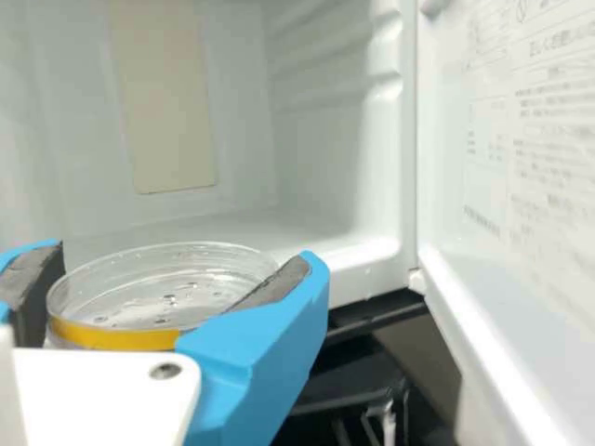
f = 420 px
- lens-to-surface at x=95, y=145 distance: 46.6 centimetres
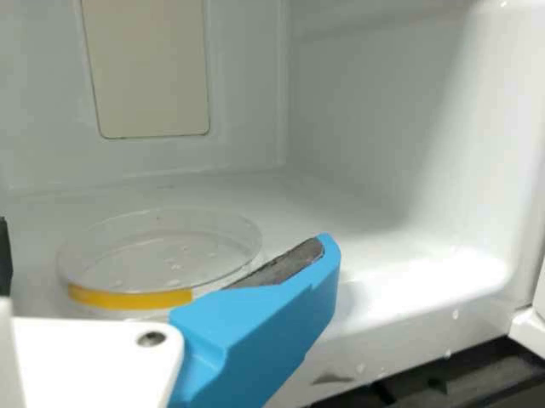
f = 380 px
- lens-to-surface at x=421, y=50 distance: 23.9 centimetres
